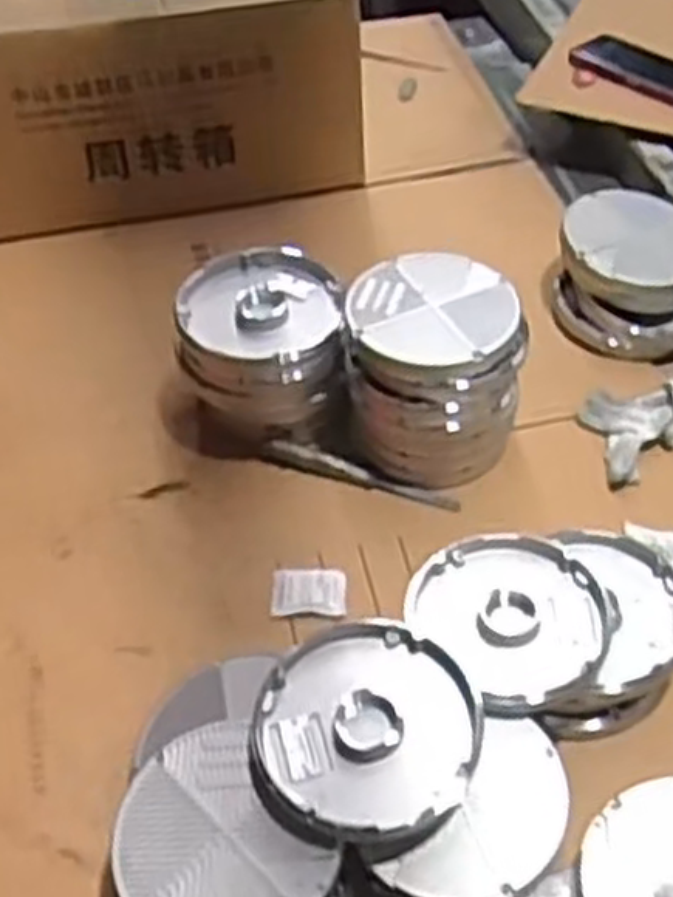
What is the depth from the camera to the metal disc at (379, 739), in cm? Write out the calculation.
Opposite edges: (365, 620), (365, 861)
Physical size across the view ≈ 15.3 cm
Apparent size = 861 − 620 = 241 px
Focal length ≈ 1150 px
Distance from the camera = focal length × physical size / apparent size = 1150 × 15.3 / 241 = 73.0 cm
